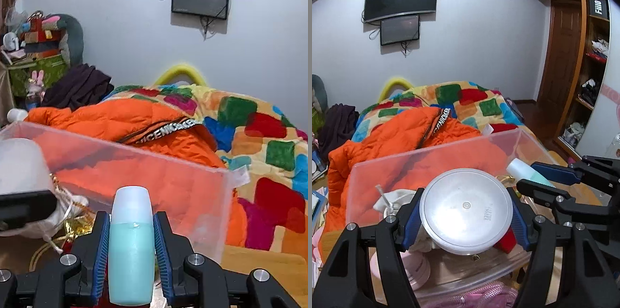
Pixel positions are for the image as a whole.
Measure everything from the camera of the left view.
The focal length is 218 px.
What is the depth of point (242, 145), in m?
0.617
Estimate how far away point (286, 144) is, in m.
0.521
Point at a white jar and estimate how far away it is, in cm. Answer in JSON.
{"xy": [6, 167], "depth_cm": 12.1}
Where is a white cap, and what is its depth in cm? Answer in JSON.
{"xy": [131, 206], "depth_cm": 12.1}
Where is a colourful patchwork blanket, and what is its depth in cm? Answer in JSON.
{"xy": [272, 150], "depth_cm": 53.6}
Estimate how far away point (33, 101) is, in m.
1.009
